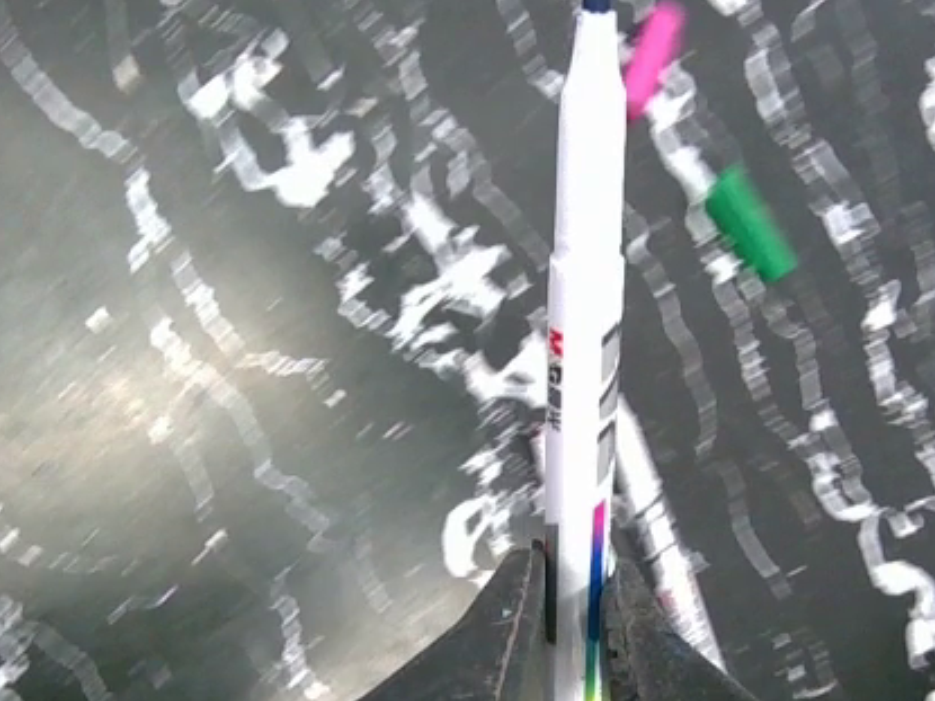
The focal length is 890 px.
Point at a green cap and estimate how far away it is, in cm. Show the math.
Position in the image: (731, 203)
Endpoints: (718, 179), (778, 277)
Apparent size = √((778 - 718)² + (277 - 179)²) = 115 px
Actual size ≈ 4.0 cm
Distance from the camera = focal length · actual size / apparent size = 890 · 4.0 / 115 = 31.0 cm
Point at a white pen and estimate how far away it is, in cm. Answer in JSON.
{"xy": [586, 264], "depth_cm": 11.5}
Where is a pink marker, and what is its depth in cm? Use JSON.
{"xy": [656, 43], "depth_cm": 29.5}
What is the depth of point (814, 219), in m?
0.340
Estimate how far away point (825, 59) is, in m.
0.352
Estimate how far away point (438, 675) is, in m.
0.090
